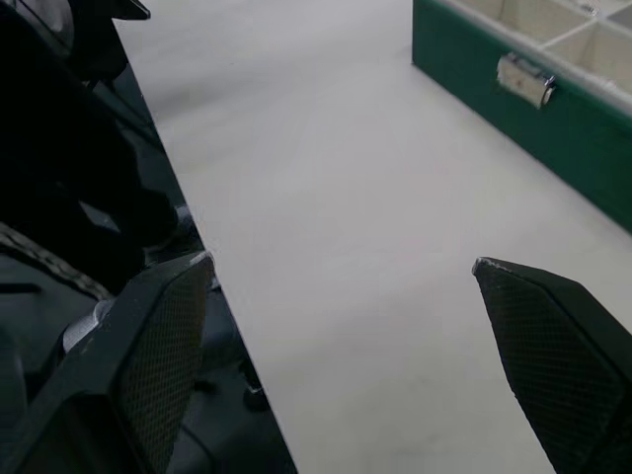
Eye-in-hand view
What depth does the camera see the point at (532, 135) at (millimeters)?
234 millimeters or so.

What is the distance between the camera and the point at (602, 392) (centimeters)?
The depth is 6 centimeters.

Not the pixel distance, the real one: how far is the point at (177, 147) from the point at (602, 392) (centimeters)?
Somewhere around 32 centimeters.

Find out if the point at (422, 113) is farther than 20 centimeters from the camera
Yes.

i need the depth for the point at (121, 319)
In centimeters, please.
The point at (121, 319) sits about 7 centimeters away.

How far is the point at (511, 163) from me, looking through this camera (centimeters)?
Depth: 24 centimeters.

